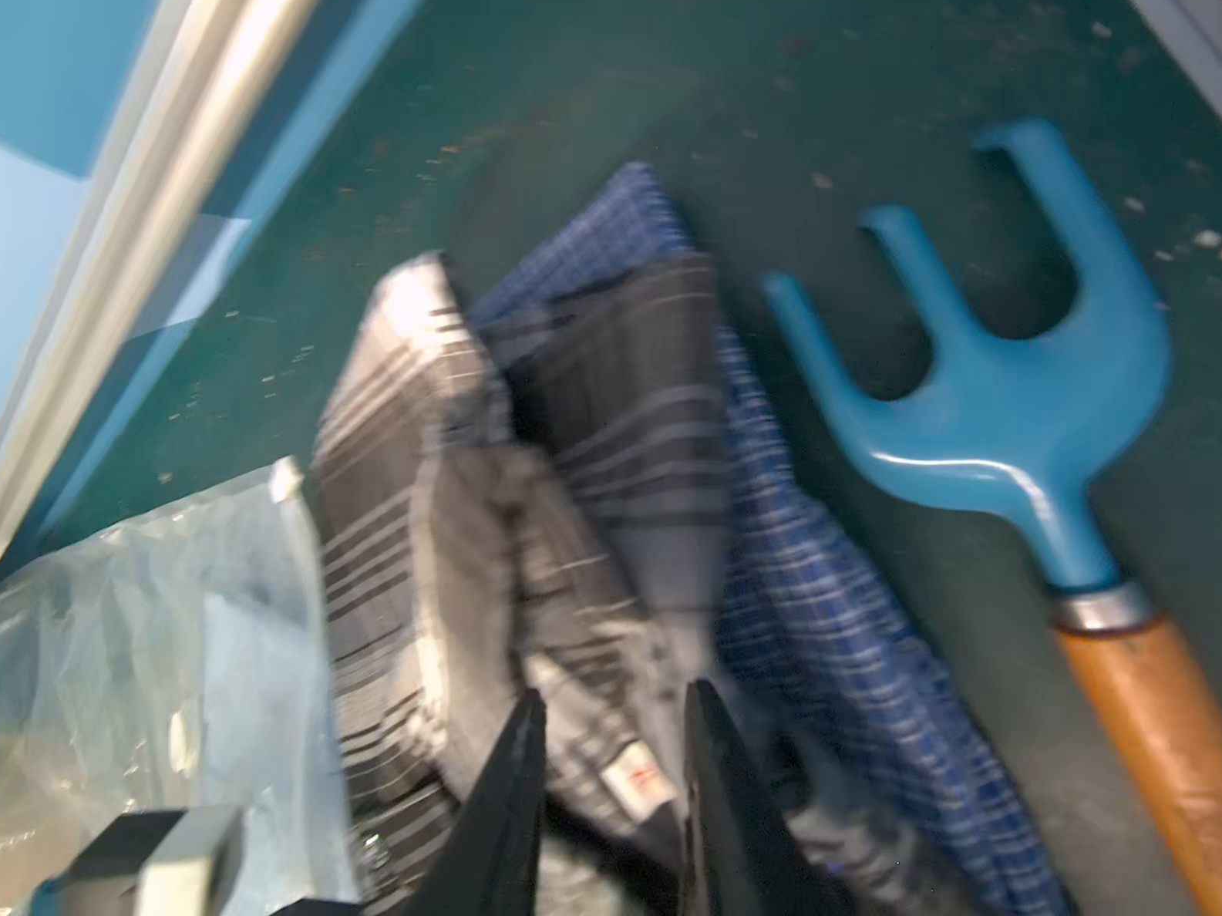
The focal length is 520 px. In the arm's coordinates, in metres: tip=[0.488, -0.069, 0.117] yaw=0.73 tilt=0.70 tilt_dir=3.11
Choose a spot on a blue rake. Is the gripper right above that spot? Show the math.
Blue rake: at (1018, 391)
Going straight down, the gripper lands at: (738, 620)
Error right in the image ≈ 0.066 m
Error up in the image ≈ 0.062 m
Image right, in the arm's axes = (cos(yaw), sin(yaw)) = (cos(0.73), sin(0.73)) = (0.745, 0.667)
Image up, in the arm's axes = (-sin(yaw), cos(yaw)) = (-0.667, 0.745)
Move = error right × image right + error up × image up = 0.066 × (0.745, 0.667) + 0.062 × (-0.667, 0.745) = (0.008, 0.090) m
Goal = tip + move = (0.488, -0.069) + (0.008, 0.090) = (0.496, 0.021) m
Length of the move = √(0.008² + 0.090²) = 0.090 m
Lined up (within 0.02 m)? 0.090 ≥ 0.02, so no
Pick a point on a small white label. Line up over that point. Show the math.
Small white label: at (637, 781)
Going straight down, the gripper lands at: (738, 620)
Error right in the image ≈ -0.015 m
Error up in the image ≈ -0.031 m
Image right, in the arm's axes = (cos(yaw), sin(yaw)) = (cos(0.73), sin(0.73)) = (0.745, 0.667)
Image up, in the arm's axes = (-sin(yaw), cos(yaw)) = (-0.667, 0.745)
Move = error right × image right + error up × image up = -0.015 × (0.745, 0.667) + (-0.031) × (-0.667, 0.745) = (0.010, -0.033) m
Goal = tip + move = (0.488, -0.069) + (0.010, -0.033) = (0.498, -0.102) m
Length of the move = √(0.010² + (-0.033)²) = 0.034 m
Lined up already (within 0.02 m)? 0.034 ≥ 0.02, so no
